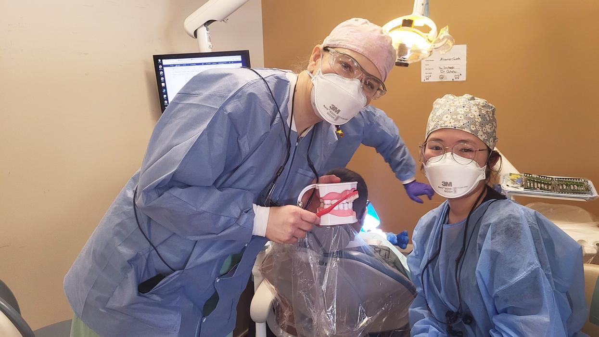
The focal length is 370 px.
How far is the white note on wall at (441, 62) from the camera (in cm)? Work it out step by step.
Edges: (421, 63), (466, 63)
Physical size ~ 23.3 cm
Size in the image = 466 - 421 = 45 px
Distance = focal length * physical size / size in the image = 370 * 23.3 / 45 = 191.6 cm
